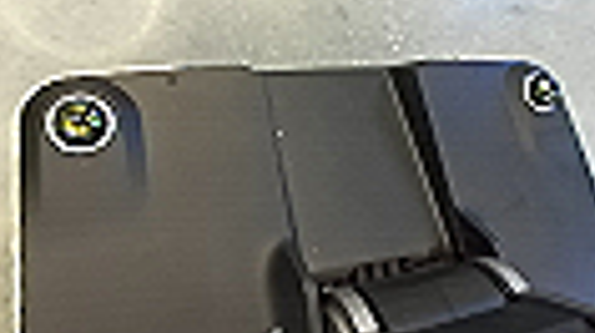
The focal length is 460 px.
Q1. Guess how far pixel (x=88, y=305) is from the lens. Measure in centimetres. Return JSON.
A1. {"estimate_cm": 40.5}

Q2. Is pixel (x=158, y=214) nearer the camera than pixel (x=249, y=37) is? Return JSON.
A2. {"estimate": true}

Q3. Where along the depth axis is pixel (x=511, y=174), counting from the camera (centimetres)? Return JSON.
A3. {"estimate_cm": 54.5}

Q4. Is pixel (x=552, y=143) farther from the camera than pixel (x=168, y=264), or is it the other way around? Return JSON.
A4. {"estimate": "pixel (x=552, y=143)"}

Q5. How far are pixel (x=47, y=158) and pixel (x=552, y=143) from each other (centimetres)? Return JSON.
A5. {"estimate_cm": 57.3}

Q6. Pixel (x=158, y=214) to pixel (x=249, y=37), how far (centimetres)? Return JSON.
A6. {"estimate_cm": 47.7}

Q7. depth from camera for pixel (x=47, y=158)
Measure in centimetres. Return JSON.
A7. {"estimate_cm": 41.7}

